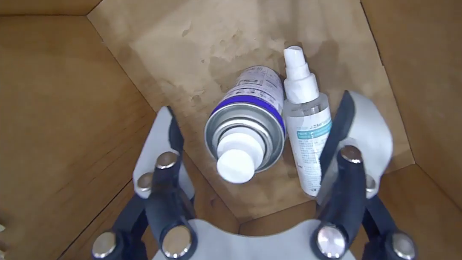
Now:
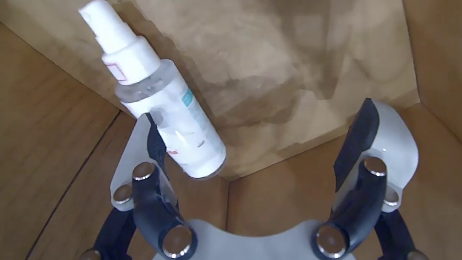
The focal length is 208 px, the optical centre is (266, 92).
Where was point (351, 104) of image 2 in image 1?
hidden
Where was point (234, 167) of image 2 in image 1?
[250, 206]
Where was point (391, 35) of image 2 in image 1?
[384, 104]
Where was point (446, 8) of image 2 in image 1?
[411, 86]
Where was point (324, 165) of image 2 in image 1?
hidden
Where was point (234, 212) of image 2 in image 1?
hidden
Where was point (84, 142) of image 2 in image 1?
hidden
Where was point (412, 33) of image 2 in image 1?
[399, 103]
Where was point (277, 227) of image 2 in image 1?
out of view
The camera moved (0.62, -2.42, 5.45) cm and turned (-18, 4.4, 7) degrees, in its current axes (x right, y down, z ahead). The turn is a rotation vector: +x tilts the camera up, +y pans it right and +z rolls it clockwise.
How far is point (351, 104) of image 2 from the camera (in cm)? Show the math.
Match in image 1: hidden, so can't triangulate
Depth by eye ≈ 17.9 cm
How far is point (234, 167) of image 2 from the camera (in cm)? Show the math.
Match in image 1: (250, 206)
Lens distortion: small
Corrected for the turn = (250, 206) rotated by (18, -4.4, -7) degrees = (245, 134)
Shift in y = 134 − 167 = -33 px
Pixels from centre = 134 − 92 = 42 px
Depth = (focal length × move down − pixels from centre × move ahead) ÷ shift = (208 × (-2.42) − 42 × 5.45) ÷ (-33) = (-503.36 − 228.9) ÷ (-33) = -732.26 ÷ (-33) = 22.2 cm
